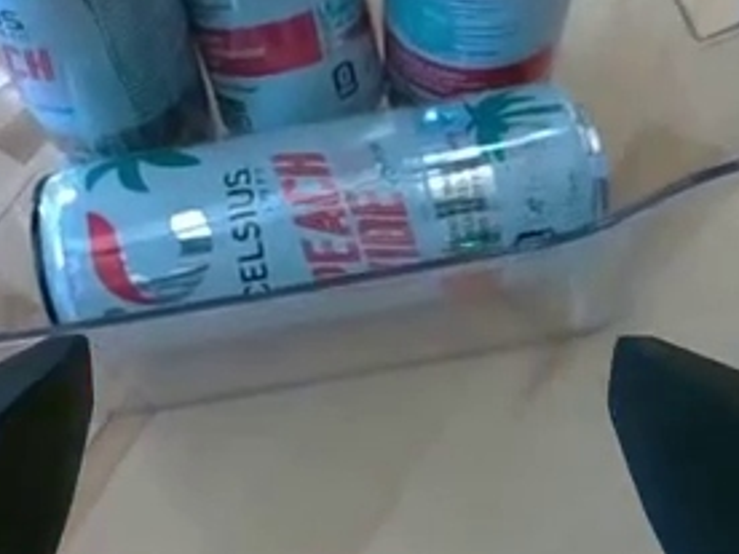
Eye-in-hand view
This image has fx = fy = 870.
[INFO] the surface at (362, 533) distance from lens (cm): 25.2
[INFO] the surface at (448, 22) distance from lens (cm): 23.9
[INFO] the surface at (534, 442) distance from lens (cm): 26.3
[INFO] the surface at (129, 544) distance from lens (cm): 25.1
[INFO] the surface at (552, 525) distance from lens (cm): 25.3
